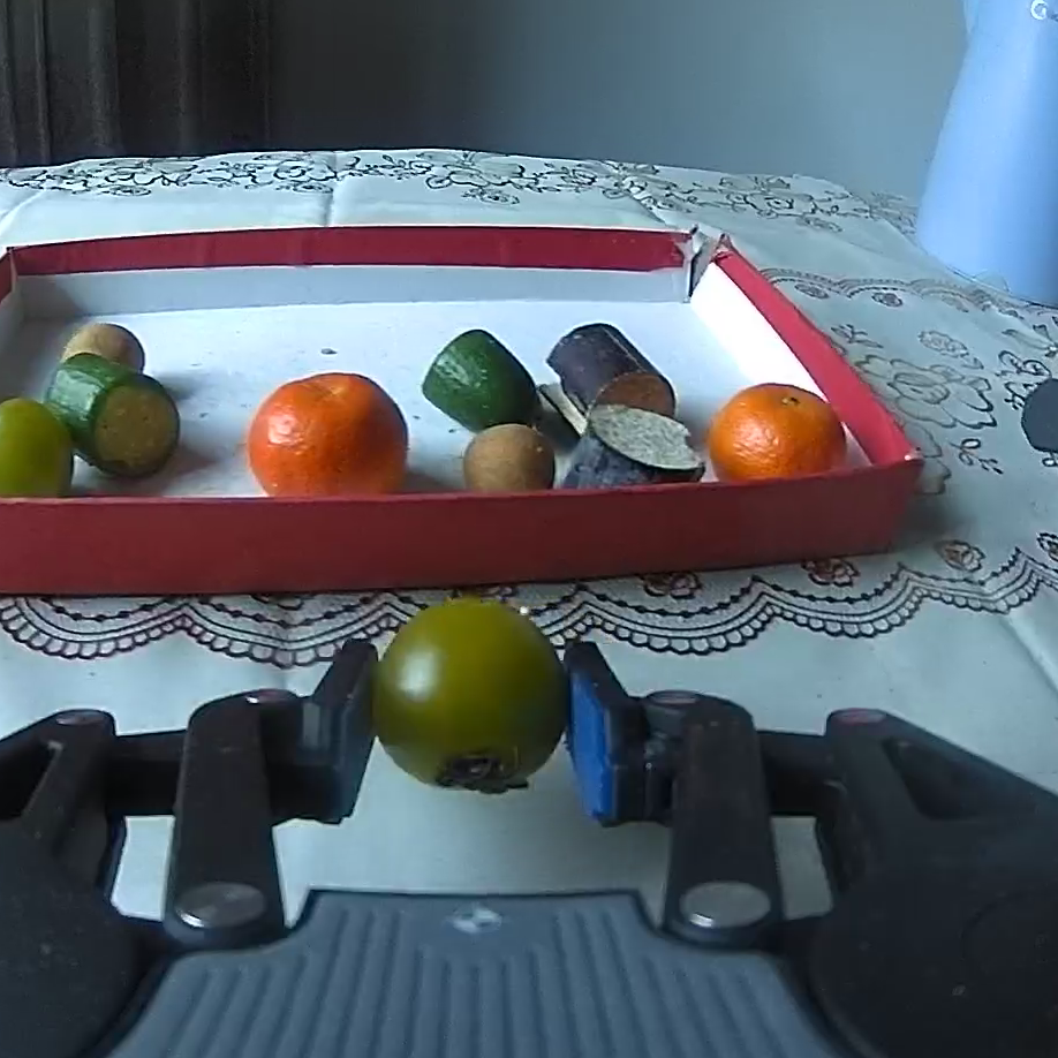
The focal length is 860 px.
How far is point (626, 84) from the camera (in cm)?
109.6
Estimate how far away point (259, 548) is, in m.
0.20
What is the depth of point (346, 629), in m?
0.21
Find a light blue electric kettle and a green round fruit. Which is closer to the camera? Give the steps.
Light blue electric kettle: pixel (1027, 208), depth ≈ 47.6 cm
Green round fruit: pixel (470, 690), depth ≈ 12.5 cm
Compare the depths: 12.5 < 47.6
Closer to the camera: green round fruit
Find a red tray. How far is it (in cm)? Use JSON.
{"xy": [373, 291], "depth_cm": 36.5}
